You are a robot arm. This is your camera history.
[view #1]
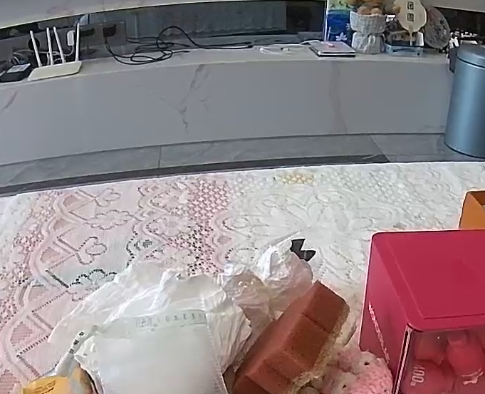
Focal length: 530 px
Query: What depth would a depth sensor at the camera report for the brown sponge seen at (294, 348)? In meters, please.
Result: 0.33 m
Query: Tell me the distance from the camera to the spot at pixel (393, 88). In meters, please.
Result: 1.96 m
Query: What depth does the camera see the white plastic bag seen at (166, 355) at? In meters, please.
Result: 0.36 m
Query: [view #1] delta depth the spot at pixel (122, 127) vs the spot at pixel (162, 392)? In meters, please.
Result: 1.59 m
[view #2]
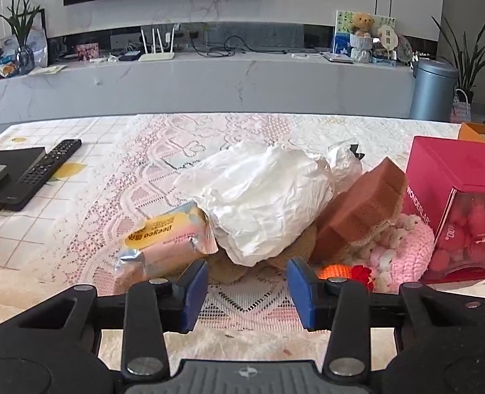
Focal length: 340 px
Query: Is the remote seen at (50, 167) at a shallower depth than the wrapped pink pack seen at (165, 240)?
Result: No
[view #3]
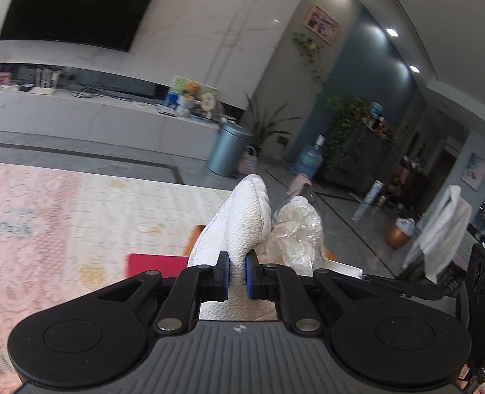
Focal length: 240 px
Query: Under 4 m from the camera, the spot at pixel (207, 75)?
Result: Yes
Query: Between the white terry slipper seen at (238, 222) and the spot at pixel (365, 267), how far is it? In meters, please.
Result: 1.91 m
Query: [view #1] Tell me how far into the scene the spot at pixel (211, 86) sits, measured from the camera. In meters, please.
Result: 1.91 m
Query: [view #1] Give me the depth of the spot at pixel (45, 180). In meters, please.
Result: 1.82 m
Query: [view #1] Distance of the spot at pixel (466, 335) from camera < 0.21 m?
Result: No
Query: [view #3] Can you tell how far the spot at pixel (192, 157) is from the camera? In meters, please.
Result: 1.94 m
